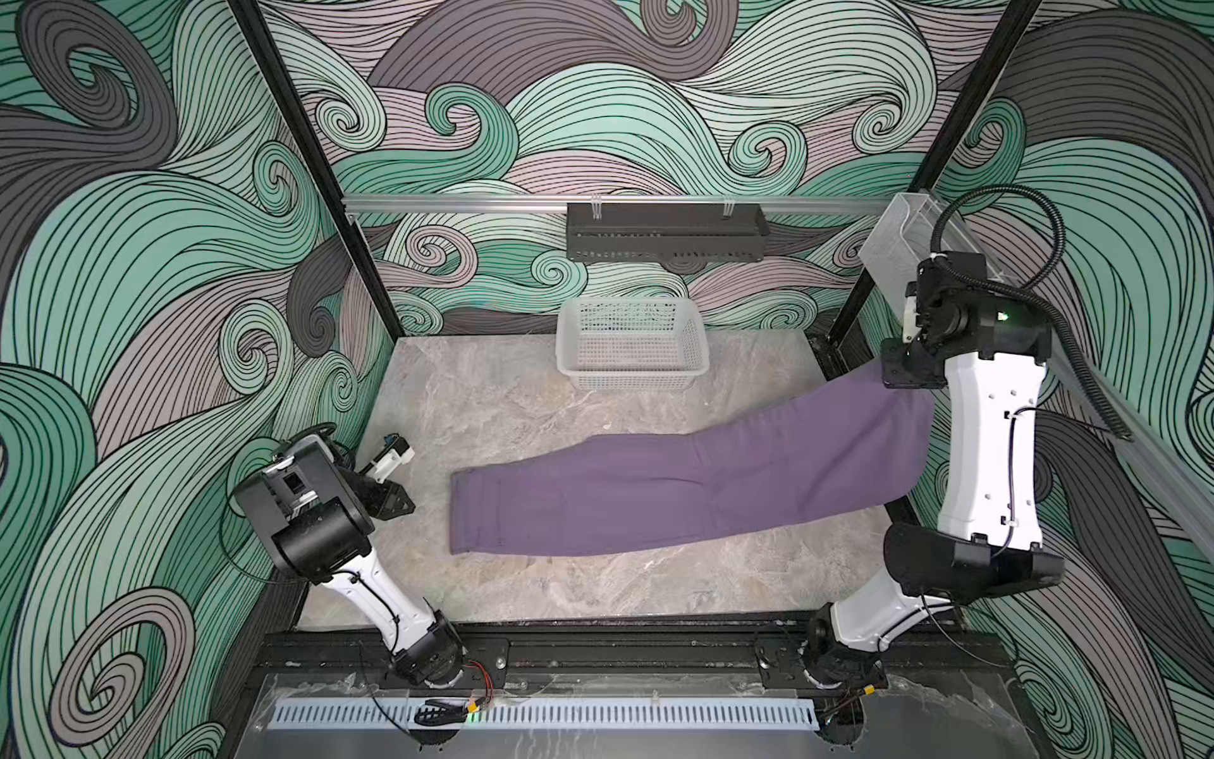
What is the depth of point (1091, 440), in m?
0.635
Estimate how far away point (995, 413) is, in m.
0.429
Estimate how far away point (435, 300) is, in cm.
119.3
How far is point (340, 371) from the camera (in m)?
1.015
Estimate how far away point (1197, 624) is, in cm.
52.3
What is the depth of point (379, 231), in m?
1.038
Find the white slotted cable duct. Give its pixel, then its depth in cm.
(367, 716), 70.6 cm
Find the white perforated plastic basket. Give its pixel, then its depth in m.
(600, 343), 1.219 m
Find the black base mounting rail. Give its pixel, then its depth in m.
(289, 664), 0.759 m
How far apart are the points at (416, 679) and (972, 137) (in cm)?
129.8
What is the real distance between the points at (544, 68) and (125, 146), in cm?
59.6
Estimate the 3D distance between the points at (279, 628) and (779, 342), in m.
1.246
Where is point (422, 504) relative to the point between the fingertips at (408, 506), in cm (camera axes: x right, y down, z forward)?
2.0, 0.2, 2.1
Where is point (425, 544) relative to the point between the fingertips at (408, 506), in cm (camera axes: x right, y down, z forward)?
4.2, 7.0, -1.8
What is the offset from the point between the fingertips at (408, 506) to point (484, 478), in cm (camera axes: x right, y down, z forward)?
14.1, -4.5, 4.3
